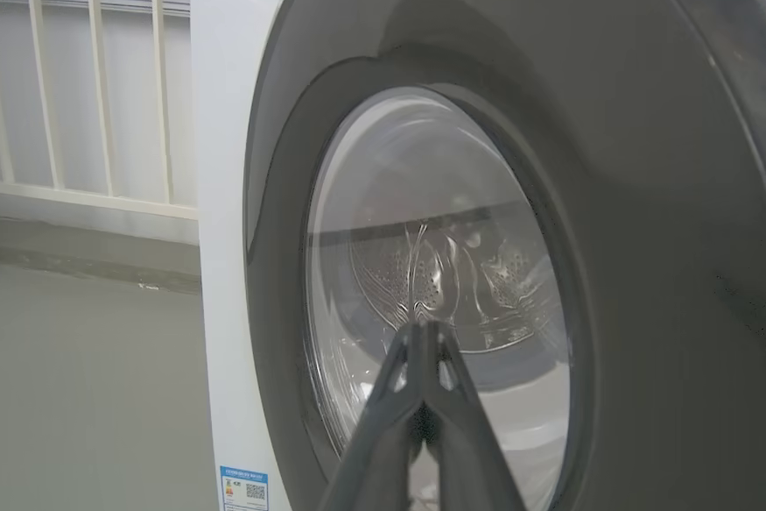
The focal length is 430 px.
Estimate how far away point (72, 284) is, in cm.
114.7
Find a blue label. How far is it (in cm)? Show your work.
Position in the image: (244, 496)
Endpoints: (220, 497), (270, 497)
Size in pixels = 270 − 220 = 50 px
Real size ≈ 7.0 cm
Depth = focal length × real size ÷ size in pixels = 430 × 7.0 ÷ 50 = 60.2 cm
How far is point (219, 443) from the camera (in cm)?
53.9
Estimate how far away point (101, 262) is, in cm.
117.0
